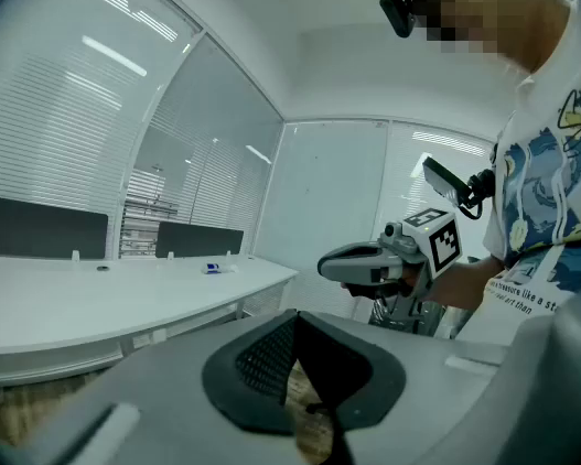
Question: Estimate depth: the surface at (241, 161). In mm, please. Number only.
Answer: 1362

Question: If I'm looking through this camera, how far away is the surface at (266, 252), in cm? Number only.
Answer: 168

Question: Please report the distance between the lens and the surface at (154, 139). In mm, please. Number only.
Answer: 725

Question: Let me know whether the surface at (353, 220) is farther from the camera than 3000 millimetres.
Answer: No.

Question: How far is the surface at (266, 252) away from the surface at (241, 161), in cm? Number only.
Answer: 91

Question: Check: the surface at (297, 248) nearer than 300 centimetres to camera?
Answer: Yes.

